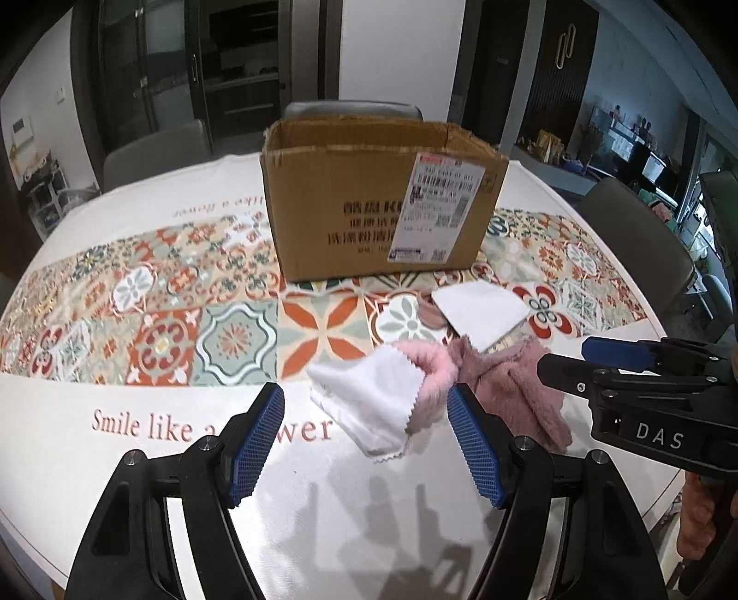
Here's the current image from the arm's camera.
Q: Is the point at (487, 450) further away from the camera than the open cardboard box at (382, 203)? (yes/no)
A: No
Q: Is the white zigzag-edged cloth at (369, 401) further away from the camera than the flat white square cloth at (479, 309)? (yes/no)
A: No
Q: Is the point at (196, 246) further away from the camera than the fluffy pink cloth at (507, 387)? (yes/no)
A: Yes
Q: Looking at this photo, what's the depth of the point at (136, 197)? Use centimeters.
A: About 46.7 cm
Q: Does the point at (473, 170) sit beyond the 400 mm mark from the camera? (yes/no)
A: No
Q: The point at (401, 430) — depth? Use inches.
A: About 7.0 in
